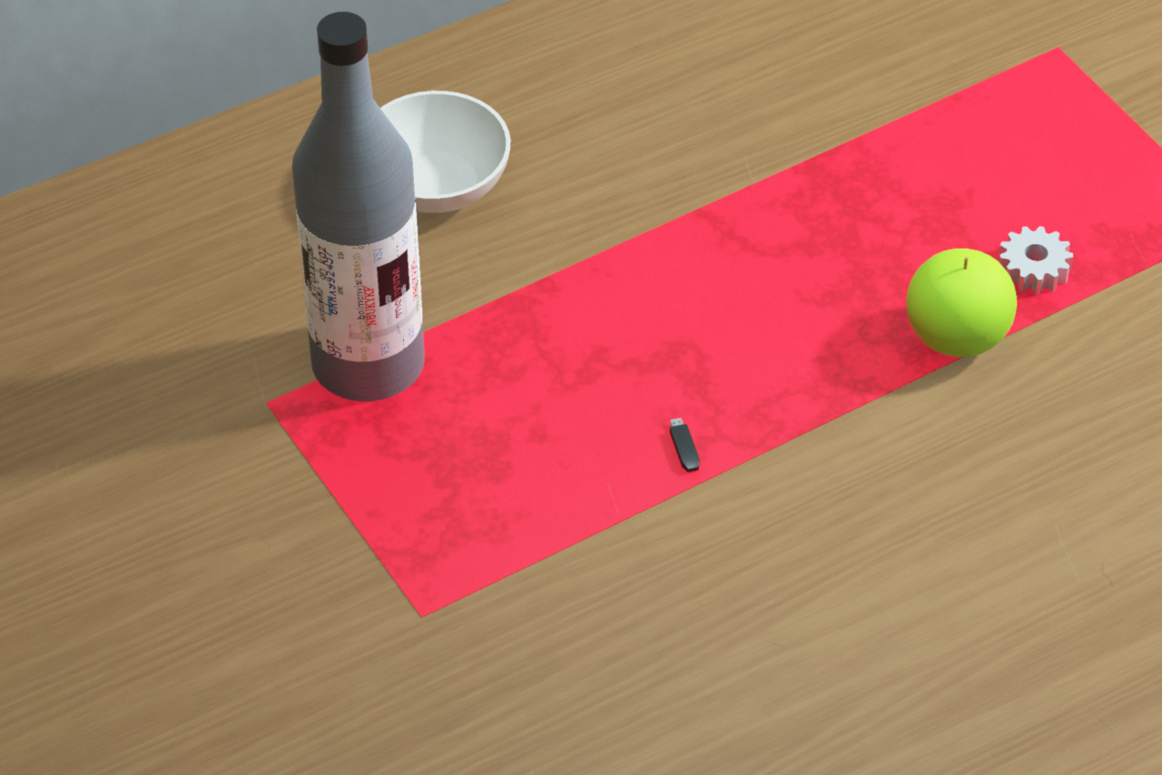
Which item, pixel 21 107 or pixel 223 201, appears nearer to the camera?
pixel 223 201

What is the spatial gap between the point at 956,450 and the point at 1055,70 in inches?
14.59

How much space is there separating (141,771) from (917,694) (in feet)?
1.567

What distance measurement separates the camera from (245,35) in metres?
2.654

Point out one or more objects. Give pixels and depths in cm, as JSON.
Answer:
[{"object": "gear", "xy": [1038, 250], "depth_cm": 235.3}, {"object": "bowl", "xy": [450, 147], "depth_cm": 242.7}]

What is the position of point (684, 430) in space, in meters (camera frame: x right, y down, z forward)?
(0.068, 0.028, 2.253)

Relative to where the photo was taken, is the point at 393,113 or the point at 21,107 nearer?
the point at 393,113

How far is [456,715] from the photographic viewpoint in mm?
2112

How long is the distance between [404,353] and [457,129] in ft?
0.762

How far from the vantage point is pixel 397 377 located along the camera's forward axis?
2.271m

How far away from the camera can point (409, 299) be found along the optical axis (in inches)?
87.81

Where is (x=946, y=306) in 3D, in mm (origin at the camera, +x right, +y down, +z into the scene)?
(240, -53, 2255)

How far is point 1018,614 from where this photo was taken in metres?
2.160

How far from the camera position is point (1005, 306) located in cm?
226.4

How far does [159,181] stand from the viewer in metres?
2.416

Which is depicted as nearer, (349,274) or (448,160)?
(349,274)

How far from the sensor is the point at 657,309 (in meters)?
2.332

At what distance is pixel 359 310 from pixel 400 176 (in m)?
0.108
